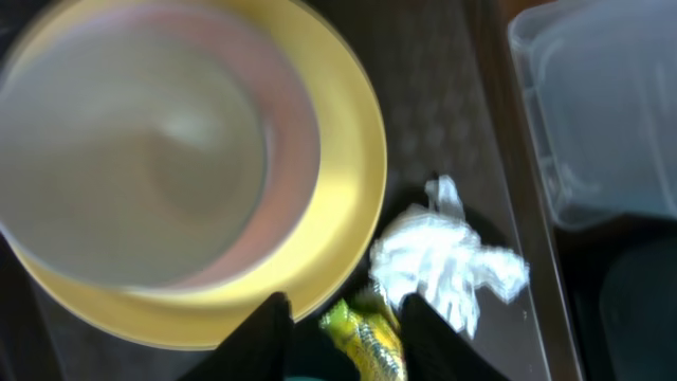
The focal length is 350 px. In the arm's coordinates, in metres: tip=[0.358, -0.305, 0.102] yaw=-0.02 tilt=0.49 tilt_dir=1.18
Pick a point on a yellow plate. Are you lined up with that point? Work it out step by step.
Yellow plate: at (184, 322)
Spot straight below the gripper: (306, 251)
Error right in the picture: about -0.063 m
Error up in the picture: about -0.035 m
Picture right, in the arm's axes = (cos(yaw), sin(yaw)) = (cos(-0.02), sin(-0.02)) = (1.000, -0.020)
Picture up, in the arm's axes = (-sin(yaw), cos(yaw)) = (0.020, 1.000)
Move = error right * picture right + error up * picture up = -0.063 * (1.000, -0.020) + (-0.035) * (0.020, 1.000) = (-0.064, -0.034) m
Goal = tip + move = (0.358, -0.305) + (-0.064, -0.034) = (0.294, -0.339) m
Distance to move = sqrt((-0.064)^2 + (-0.034)^2) = 0.072 m
Lined up (within 0.02 m)? 0.072 >= 0.02, so no
